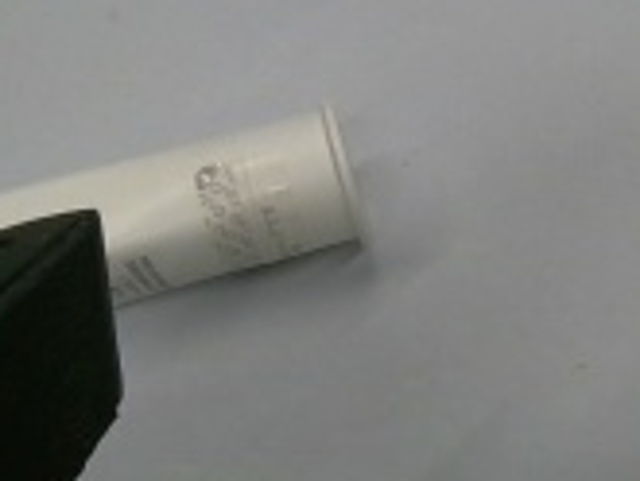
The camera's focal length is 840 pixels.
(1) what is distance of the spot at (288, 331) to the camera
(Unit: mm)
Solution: 157mm from the camera.
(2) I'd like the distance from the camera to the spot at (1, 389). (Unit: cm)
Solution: That's 7.4cm.
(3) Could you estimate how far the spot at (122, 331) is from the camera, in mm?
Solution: About 164mm from the camera.
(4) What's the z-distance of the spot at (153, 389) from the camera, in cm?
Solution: It's about 15.7cm away.
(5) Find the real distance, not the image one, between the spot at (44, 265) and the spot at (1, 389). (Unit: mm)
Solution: Best guess: 12mm.
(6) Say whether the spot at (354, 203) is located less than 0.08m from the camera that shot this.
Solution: nope
